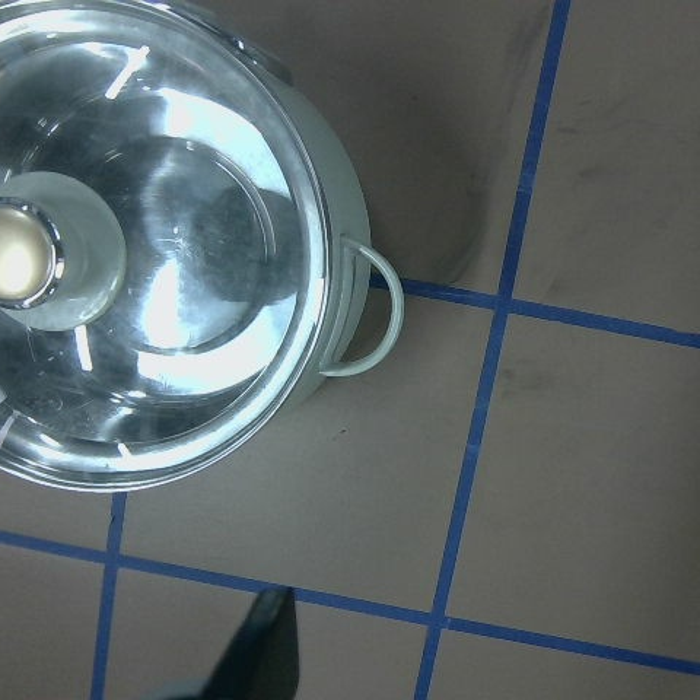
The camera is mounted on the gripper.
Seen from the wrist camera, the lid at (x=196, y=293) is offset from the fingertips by 15.0cm to the left.
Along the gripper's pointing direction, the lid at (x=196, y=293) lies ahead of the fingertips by 21.8cm.
